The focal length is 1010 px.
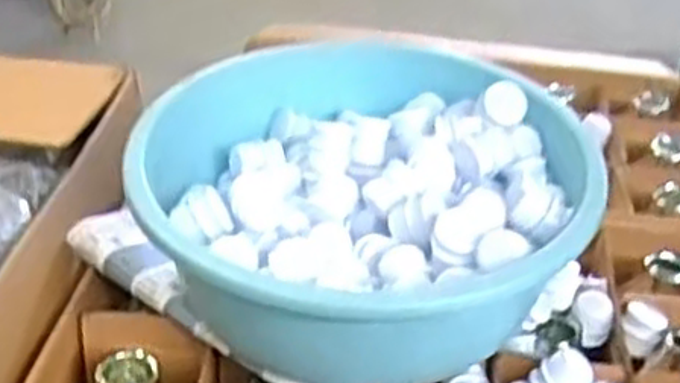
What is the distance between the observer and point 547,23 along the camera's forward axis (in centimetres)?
238.3

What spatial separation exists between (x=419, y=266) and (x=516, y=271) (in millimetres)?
80

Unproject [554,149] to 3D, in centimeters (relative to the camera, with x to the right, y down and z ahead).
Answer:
(17.4, -3.4, 81.4)

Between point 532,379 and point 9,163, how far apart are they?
474mm

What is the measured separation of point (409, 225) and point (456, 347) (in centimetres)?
10.8

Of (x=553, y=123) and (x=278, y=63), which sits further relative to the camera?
(x=278, y=63)

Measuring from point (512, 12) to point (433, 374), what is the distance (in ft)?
6.160

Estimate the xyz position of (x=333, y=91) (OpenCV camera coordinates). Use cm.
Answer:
(-0.6, -9.1, 92.3)

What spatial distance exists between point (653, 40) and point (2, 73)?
1.445 meters

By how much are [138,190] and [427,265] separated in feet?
0.704

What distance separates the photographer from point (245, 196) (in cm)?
81.7

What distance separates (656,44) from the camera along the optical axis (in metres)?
2.050

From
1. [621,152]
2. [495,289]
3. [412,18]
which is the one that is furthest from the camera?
[412,18]

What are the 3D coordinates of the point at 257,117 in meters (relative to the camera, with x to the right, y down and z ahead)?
(-0.074, -0.066, 0.908)

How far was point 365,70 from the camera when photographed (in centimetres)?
91.5

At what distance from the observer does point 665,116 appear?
1.217 m

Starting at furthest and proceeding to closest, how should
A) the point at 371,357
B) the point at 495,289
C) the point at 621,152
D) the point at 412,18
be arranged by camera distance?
the point at 412,18
the point at 621,152
the point at 371,357
the point at 495,289

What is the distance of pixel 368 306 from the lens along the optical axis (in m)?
0.666

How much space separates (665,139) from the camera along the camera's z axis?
1139 millimetres

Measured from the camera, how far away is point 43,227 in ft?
2.711

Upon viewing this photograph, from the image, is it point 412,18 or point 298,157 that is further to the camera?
point 412,18

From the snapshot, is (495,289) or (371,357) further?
(371,357)

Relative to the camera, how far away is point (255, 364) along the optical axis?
770mm
